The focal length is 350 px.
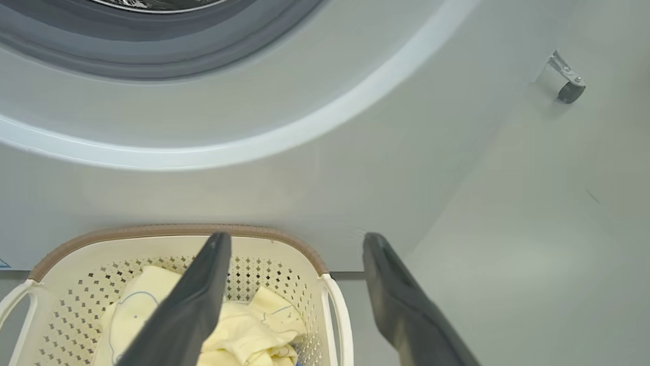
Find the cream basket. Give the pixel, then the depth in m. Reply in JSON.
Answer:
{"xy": [60, 362], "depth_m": 0.304}

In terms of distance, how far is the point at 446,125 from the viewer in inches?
11.20

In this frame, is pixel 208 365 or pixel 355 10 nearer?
pixel 355 10

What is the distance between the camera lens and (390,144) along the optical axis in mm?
294

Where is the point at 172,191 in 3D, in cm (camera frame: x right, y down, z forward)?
(-14.2, 0.8, 31.1)

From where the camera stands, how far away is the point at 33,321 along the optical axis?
0.925 feet

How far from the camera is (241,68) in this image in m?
0.25

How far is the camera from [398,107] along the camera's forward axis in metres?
0.27

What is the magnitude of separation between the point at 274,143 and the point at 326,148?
4.4 cm

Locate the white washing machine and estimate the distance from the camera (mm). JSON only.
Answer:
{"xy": [270, 179], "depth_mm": 314}

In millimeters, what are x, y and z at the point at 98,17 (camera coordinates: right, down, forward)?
(-151, -111, 219)

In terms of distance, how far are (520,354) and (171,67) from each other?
0.53 m

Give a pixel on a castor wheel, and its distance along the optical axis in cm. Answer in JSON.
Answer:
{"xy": [568, 87], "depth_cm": 91.5}

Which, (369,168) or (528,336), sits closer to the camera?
(369,168)

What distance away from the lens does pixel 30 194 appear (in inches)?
11.55

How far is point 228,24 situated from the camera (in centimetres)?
22.2

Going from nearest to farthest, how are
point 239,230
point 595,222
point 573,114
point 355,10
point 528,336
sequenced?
point 355,10
point 239,230
point 528,336
point 595,222
point 573,114

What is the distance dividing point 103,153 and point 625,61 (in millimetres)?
1505

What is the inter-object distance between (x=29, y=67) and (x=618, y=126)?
3.738 ft

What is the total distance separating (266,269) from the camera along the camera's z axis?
15.60 inches
